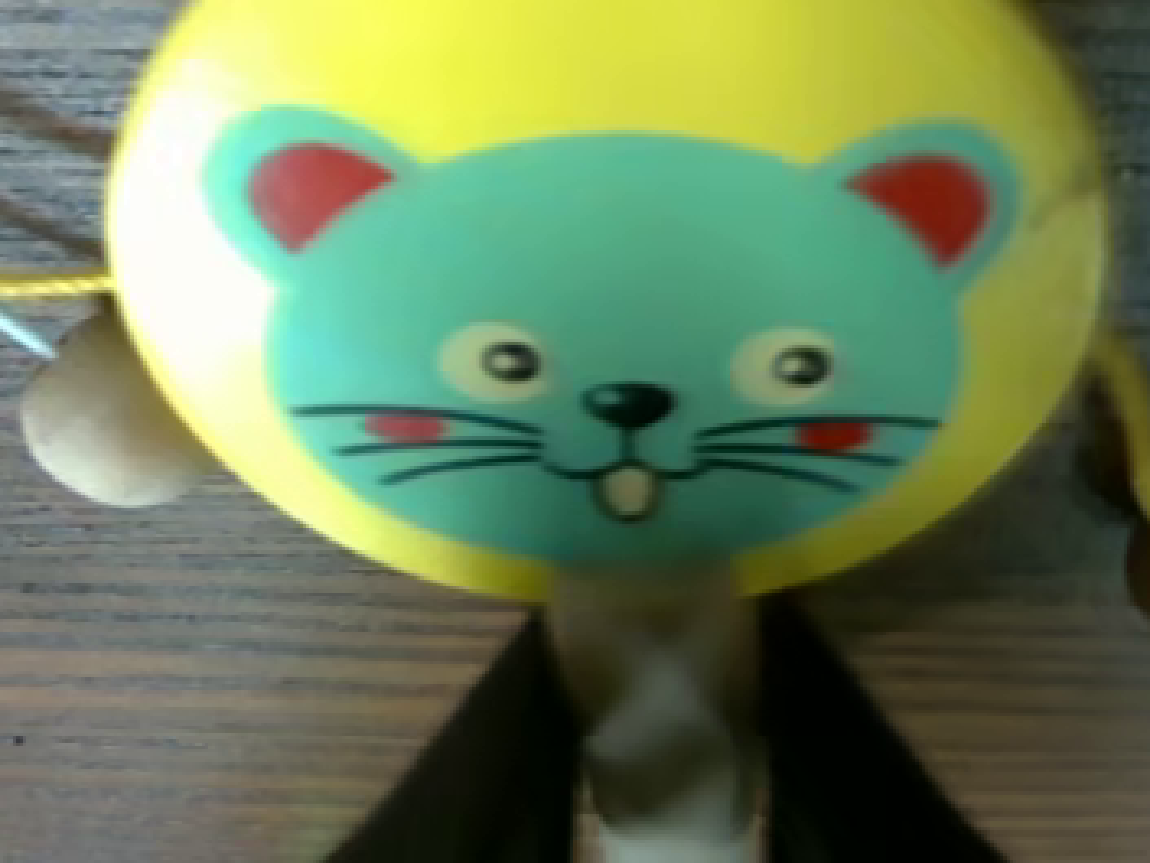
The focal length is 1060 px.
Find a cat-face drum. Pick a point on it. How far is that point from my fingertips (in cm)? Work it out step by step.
Where the fingertips would meet: pixel (669, 658), depth: about 9.5 cm
Cat-face drum: pixel (607, 197), depth: about 4.7 cm
Ahead = object depth - fingertip depth = 4.7 - 9.5 = -4.8 cm
Right of the fingertips: about -0.2 cm
Down from the fingertips: about -3.8 cm
Total distance = sqrt(ahead^2 + right^2 + down^2) = sqrt((-4.8)^2 + (-0.2)^2 + (-3.8)^2) = 6.1 cm
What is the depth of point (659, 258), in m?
0.049
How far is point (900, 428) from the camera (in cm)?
5.8
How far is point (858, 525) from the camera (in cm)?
6.5
